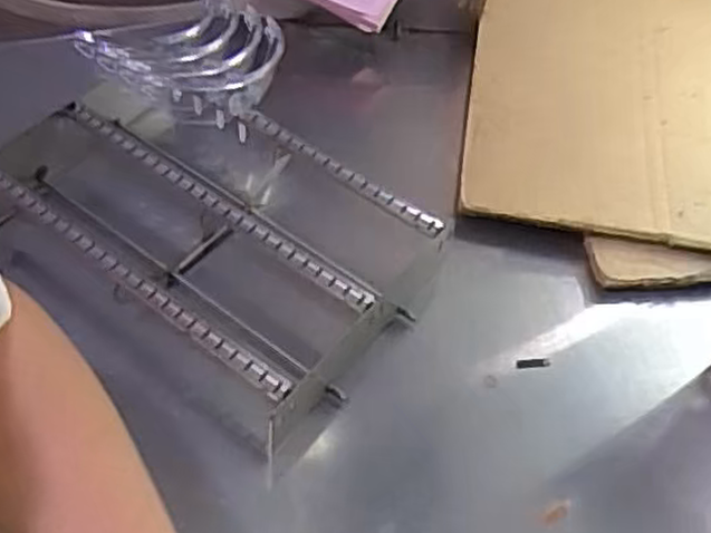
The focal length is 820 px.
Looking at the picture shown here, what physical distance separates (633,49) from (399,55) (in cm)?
22.5

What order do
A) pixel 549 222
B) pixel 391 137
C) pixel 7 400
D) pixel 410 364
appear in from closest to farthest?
pixel 7 400
pixel 410 364
pixel 549 222
pixel 391 137

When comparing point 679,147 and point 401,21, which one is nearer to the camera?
point 679,147

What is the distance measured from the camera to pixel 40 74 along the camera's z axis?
0.708 metres

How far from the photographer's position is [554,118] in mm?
738

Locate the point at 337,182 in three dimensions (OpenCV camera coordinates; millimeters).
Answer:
(-14, -65, 636)

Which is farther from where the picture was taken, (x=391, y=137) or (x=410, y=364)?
(x=391, y=137)

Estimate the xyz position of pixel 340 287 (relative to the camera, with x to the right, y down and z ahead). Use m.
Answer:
(-0.010, 0.014, 0.559)

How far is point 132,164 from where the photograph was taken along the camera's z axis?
24.61 inches

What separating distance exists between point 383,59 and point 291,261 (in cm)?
30.9

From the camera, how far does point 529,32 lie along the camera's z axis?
2.669 ft

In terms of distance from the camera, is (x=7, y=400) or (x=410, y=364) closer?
(x=7, y=400)

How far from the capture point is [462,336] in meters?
0.614

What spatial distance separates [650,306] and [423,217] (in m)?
0.197

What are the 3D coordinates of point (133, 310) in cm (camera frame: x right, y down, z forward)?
(-16.7, 3.3, 61.0)

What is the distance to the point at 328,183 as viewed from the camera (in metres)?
0.655

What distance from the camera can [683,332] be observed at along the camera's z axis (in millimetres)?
634

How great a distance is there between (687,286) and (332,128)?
0.341 m

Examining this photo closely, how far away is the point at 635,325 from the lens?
0.635 metres

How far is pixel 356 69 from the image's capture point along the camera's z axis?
808mm

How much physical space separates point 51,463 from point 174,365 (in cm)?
25.6

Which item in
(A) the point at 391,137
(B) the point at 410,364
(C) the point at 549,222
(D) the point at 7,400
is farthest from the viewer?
(A) the point at 391,137

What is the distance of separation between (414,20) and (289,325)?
356 millimetres
